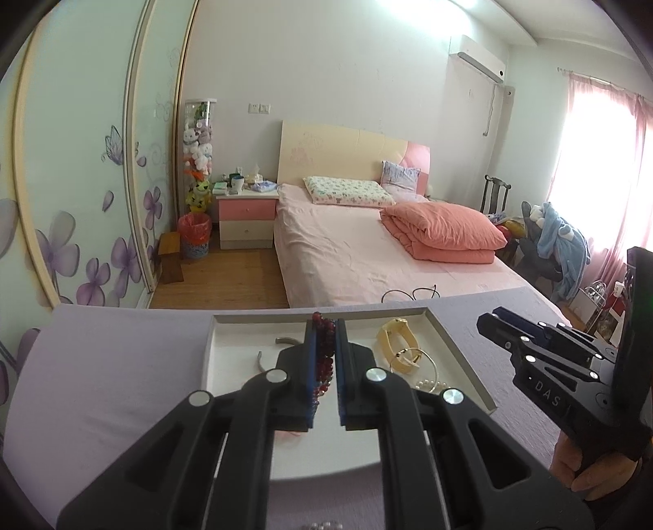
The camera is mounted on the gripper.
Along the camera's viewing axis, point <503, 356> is 0.3m out.
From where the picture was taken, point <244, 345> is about 0.3m away.
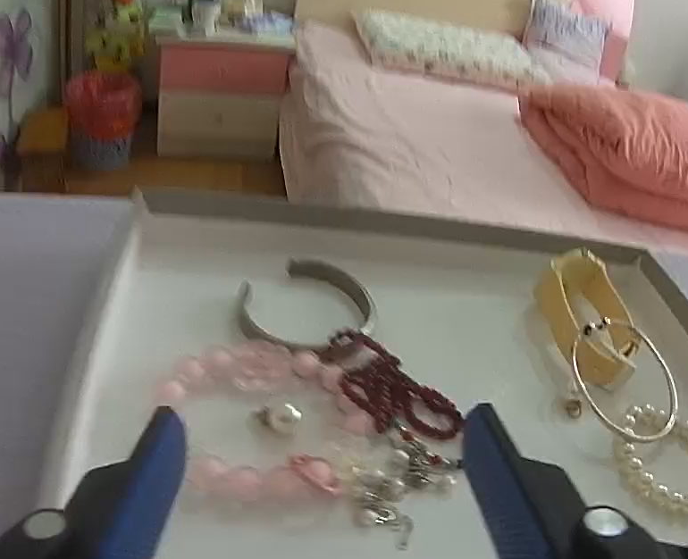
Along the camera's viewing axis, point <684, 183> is 1.1m out.
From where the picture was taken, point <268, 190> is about 1.8m away.
